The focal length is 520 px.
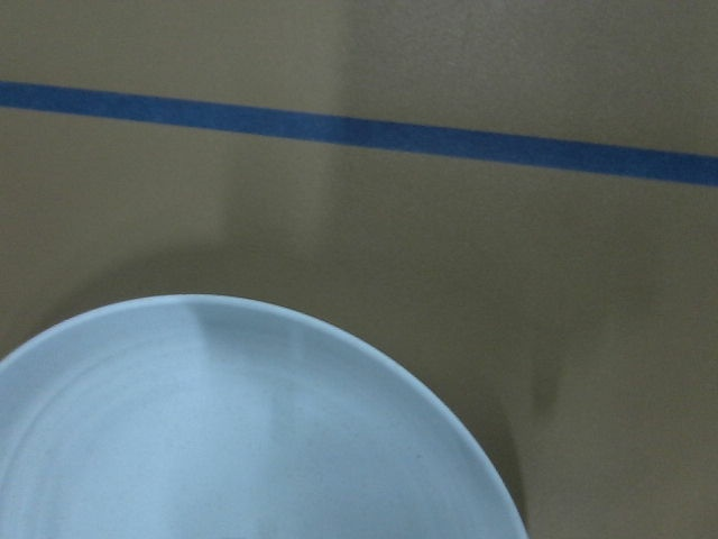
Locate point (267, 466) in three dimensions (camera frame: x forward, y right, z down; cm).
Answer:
(19.2, -3.4, 7.4)

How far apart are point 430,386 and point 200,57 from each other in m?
0.15

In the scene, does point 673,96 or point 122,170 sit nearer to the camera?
point 673,96

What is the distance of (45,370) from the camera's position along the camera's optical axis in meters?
0.18

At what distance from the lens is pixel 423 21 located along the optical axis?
182 mm

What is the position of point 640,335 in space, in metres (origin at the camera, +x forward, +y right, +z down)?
(0.183, 0.099, 0.024)

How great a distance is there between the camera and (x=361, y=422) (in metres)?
0.18

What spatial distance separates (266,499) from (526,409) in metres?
0.10

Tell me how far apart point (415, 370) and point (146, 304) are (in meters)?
0.10

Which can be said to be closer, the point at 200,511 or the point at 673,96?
the point at 673,96

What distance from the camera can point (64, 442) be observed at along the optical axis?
0.19 m

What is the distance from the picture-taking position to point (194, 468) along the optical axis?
19.5cm

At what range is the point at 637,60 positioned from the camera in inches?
6.91

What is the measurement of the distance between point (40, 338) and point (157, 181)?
0.224ft

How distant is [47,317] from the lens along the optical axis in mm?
205

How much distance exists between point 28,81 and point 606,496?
267 mm

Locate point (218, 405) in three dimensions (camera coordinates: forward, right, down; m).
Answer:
(0.192, -0.053, 0.051)

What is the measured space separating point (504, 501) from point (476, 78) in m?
0.14

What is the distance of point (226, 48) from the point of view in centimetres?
19.0

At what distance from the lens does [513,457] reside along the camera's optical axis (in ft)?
0.63
